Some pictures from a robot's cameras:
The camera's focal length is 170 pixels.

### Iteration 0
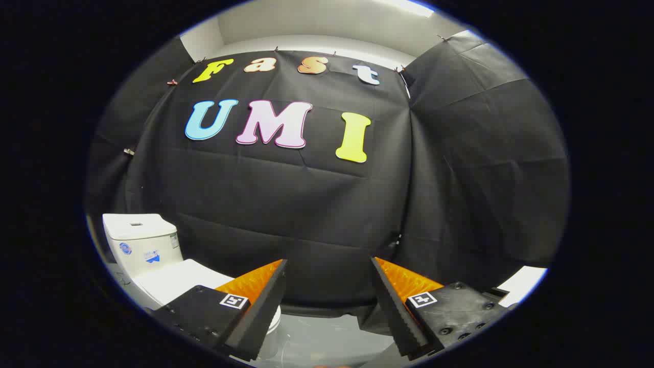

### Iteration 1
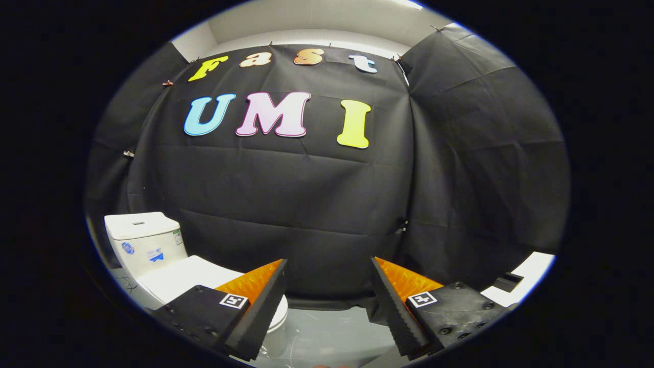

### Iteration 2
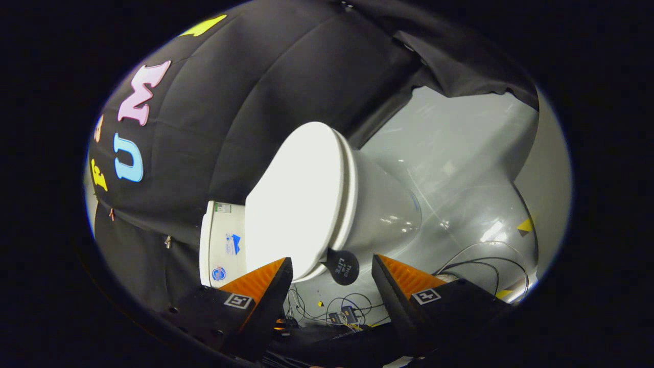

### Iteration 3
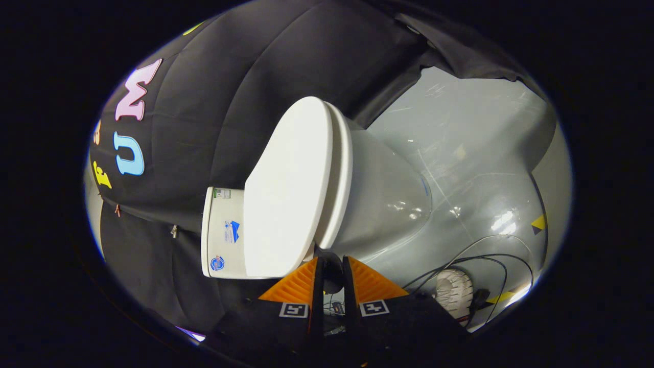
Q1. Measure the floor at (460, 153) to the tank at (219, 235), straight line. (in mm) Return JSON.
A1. {"result_mm": 712}

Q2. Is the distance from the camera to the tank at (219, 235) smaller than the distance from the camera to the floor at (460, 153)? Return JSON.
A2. {"result": false}

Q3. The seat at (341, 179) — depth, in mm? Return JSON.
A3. {"result_mm": 148}

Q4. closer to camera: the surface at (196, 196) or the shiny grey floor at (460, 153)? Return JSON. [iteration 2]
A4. {"result": "shiny grey floor at (460, 153)"}

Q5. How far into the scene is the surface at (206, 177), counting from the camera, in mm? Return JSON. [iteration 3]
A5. {"result_mm": 658}

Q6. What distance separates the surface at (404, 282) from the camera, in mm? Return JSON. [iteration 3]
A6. {"result_mm": 416}

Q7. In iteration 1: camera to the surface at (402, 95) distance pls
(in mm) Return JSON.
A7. {"result_mm": 829}

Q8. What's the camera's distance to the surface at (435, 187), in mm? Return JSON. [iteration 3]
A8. {"result_mm": 392}

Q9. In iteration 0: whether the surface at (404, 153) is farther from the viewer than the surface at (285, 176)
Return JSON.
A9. {"result": true}

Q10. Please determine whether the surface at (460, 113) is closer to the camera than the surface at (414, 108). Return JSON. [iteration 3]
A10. {"result": true}

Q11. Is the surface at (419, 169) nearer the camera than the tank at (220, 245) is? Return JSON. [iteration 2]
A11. {"result": false}

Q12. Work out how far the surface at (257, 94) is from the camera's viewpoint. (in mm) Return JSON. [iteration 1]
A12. {"result_mm": 696}

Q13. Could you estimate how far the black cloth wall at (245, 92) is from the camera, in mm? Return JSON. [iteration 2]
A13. {"result_mm": 409}

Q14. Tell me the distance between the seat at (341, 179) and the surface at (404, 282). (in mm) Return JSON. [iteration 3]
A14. {"result_mm": 491}

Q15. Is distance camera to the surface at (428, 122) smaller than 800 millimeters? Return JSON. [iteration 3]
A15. {"result": true}

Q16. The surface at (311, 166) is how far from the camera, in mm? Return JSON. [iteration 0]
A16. {"result_mm": 749}

